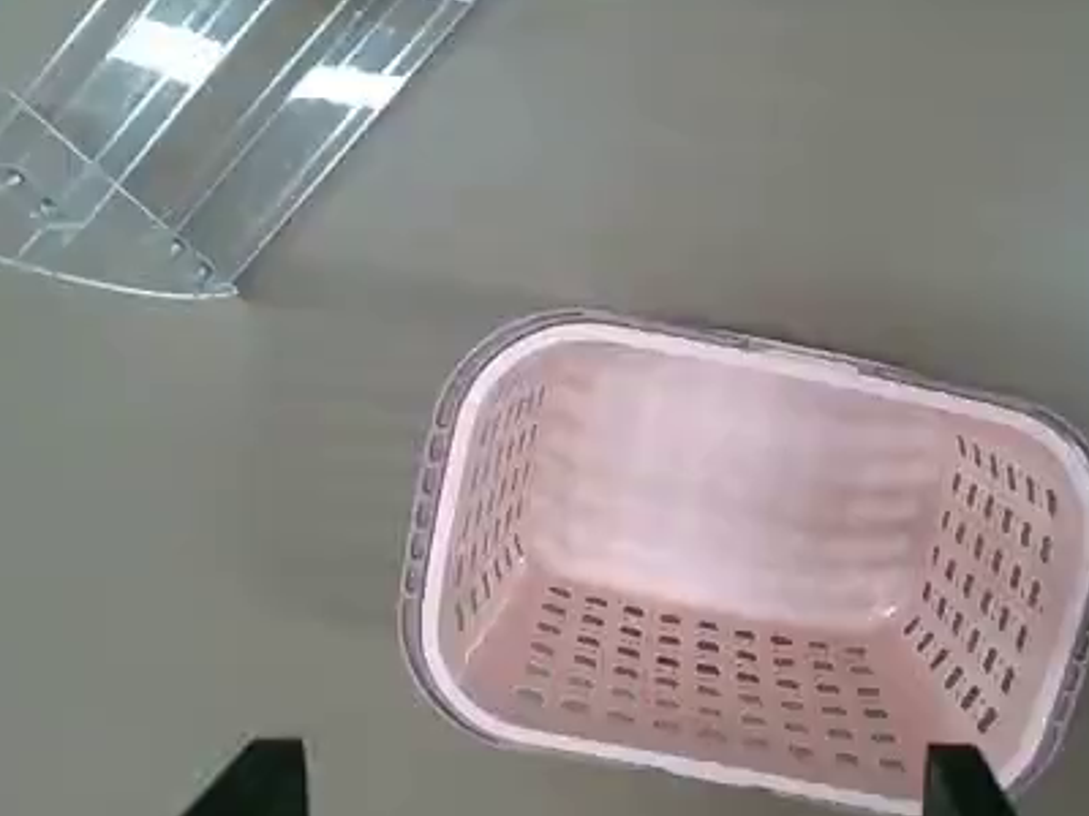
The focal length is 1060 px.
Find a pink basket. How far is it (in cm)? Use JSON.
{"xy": [730, 558], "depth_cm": 62.8}
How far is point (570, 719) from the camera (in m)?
0.489
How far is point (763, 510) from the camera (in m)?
0.623
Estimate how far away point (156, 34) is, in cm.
57.4
